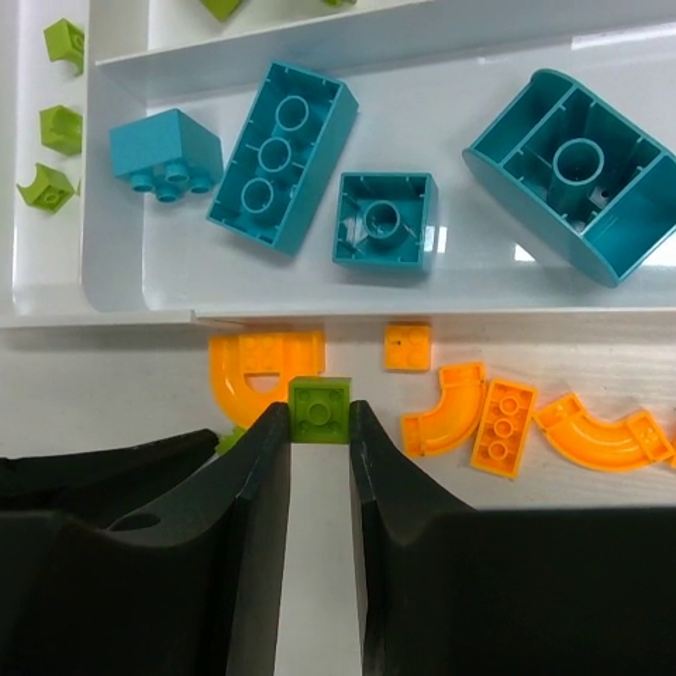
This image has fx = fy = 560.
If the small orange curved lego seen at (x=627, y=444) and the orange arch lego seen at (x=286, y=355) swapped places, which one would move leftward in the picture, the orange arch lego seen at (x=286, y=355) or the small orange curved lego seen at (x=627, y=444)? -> the small orange curved lego
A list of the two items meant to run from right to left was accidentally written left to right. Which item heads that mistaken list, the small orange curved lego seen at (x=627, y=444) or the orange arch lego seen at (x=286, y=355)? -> the orange arch lego
